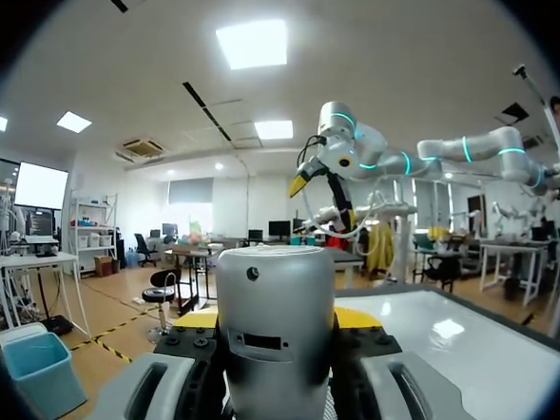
- In terms of depth, which comes first from the camera: point (376, 282) or point (276, 273)?
= point (276, 273)
- How far is point (316, 79) from where the picture was taken? (Unit: m) Just the number.
= 1.92
- Can you tell how far point (376, 261) is from the camera? (Unit: m) Just the number.
= 3.53
- Estimate depth: point (187, 91). (Unit: m) Just the number.
= 1.98
- Distance of point (423, 167) from the lens? (Unit: m) Just the number.
= 0.61
- Give me the range from the camera to point (154, 101). (Unit: m) Just the number.
= 1.99
